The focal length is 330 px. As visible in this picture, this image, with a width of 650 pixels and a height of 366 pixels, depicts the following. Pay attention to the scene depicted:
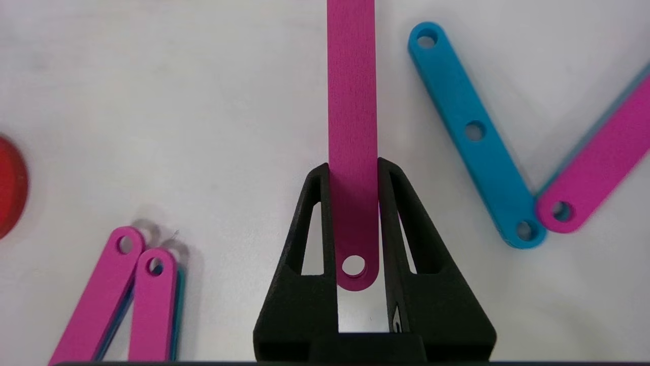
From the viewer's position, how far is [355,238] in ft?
0.43

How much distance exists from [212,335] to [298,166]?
97 millimetres

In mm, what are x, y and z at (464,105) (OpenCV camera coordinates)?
(64, -38, 154)

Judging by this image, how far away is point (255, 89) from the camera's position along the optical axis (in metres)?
0.18

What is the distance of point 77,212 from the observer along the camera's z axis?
18.3 centimetres

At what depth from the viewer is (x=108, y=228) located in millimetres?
180

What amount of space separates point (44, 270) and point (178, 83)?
0.420ft

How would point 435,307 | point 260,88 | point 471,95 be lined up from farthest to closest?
point 260,88
point 471,95
point 435,307

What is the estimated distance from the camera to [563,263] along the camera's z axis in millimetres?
153

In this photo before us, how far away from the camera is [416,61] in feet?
0.53

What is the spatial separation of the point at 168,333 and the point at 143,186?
78mm

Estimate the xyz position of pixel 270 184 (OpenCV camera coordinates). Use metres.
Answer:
(-0.030, -0.001, 0.172)

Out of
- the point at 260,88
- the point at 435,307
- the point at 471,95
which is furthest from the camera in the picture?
the point at 260,88

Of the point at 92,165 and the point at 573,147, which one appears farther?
the point at 92,165

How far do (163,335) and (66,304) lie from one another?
0.07m

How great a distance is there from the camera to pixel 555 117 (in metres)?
0.16

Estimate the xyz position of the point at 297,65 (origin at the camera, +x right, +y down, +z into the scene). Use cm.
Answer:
(-1.6, -6.4, 17.5)

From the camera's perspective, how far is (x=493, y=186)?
15.0 cm

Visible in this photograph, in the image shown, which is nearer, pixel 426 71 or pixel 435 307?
pixel 435 307

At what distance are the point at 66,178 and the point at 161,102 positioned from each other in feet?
0.23

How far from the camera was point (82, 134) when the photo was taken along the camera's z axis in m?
0.19

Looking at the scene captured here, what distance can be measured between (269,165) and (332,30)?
0.07m

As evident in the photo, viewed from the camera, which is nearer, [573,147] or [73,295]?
[573,147]
